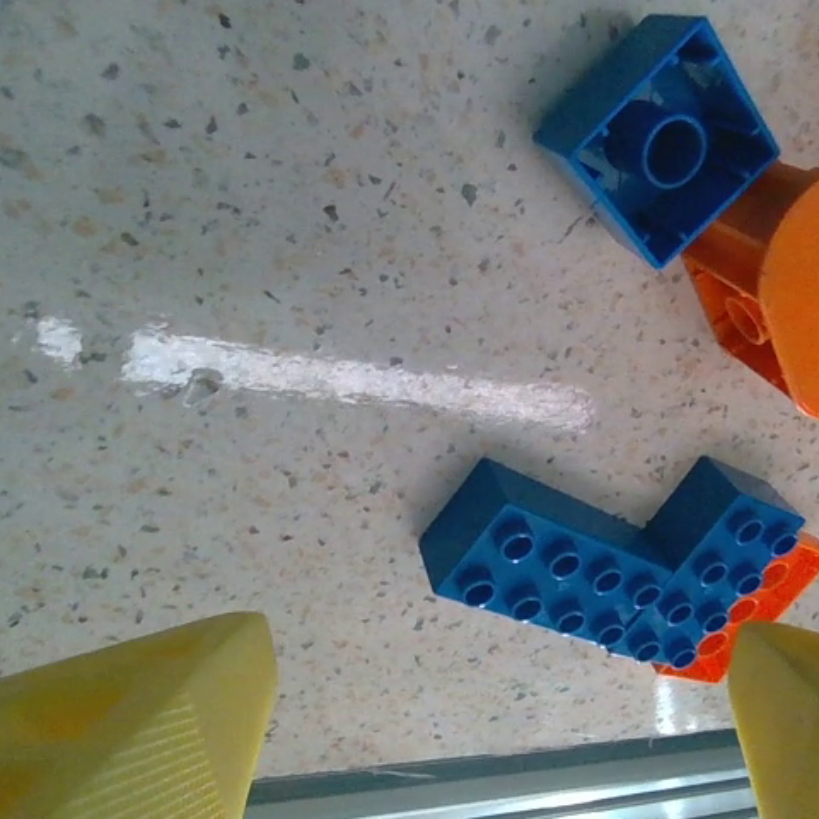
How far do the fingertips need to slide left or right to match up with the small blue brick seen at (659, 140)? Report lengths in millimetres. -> right 30 mm
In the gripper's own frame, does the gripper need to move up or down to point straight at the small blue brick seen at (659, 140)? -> up
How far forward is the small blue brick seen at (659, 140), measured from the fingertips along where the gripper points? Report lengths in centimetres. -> approximately 6.9 cm
